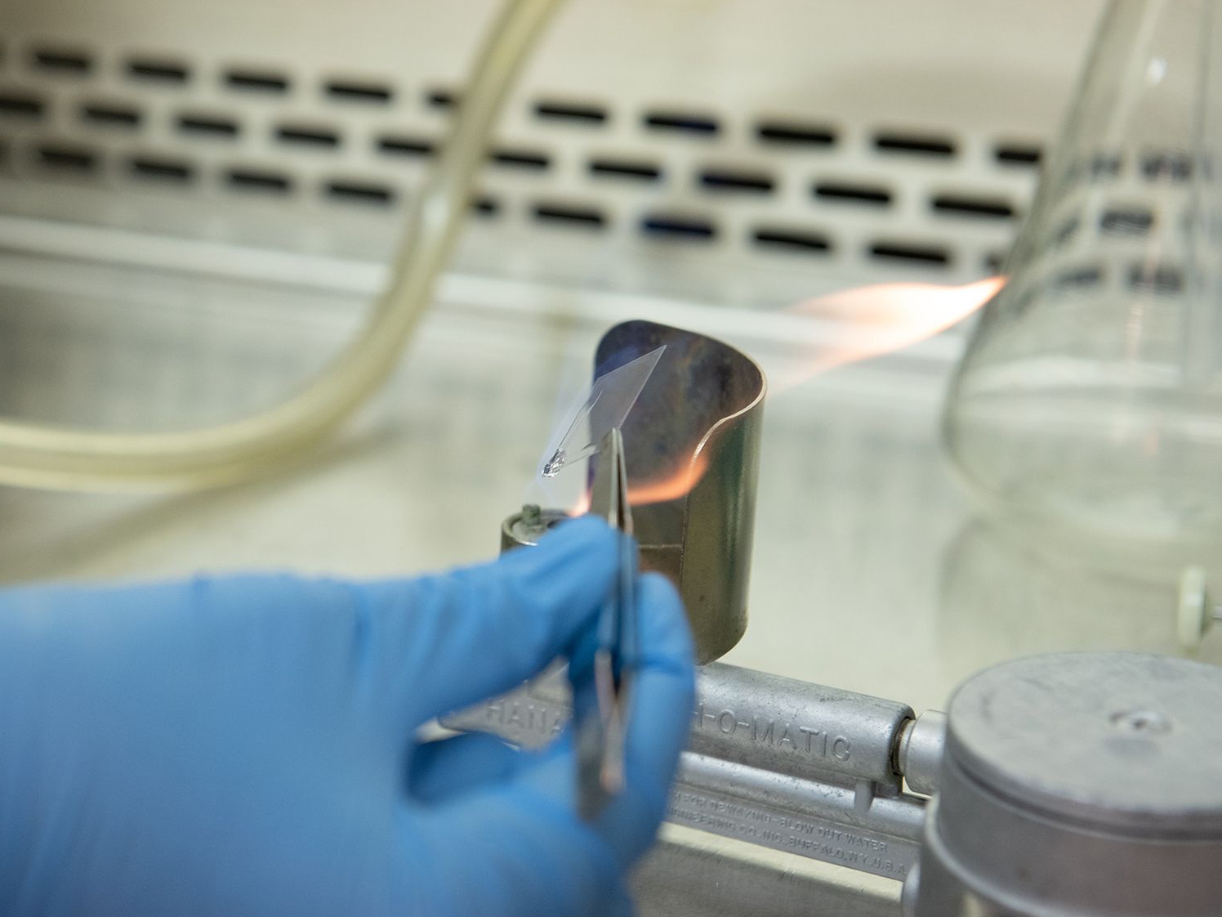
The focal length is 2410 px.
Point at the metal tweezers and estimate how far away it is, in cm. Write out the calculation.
Pixel: (609, 647)
Opposite edges: (596, 814), (619, 431)
Span in pixels = √((619 − 596)² + (814 − 431)²) = 384 px
True span ≈ 7.0 cm
Distance = focal length × true span / span in pixels = 2410 × 7.0 / 384 = 43.9 cm
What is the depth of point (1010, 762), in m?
0.41
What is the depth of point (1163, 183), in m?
0.67
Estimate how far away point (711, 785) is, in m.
0.53
